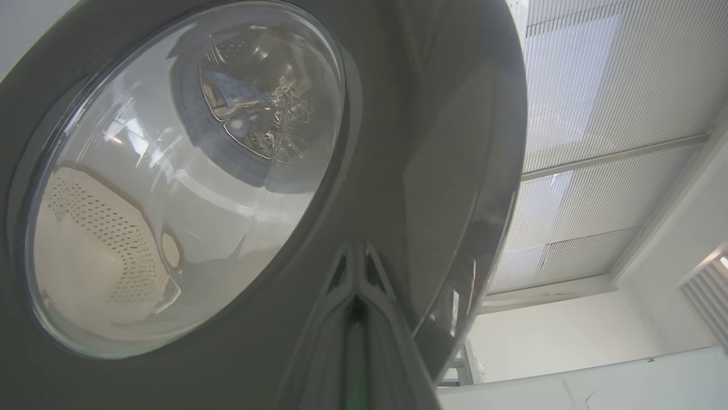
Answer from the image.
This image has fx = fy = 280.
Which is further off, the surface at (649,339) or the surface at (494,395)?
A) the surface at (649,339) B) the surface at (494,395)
A)

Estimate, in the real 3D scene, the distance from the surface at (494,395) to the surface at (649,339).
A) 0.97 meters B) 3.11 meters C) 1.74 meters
C)

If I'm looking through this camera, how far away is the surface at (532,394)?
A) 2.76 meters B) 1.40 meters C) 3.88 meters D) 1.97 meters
B)

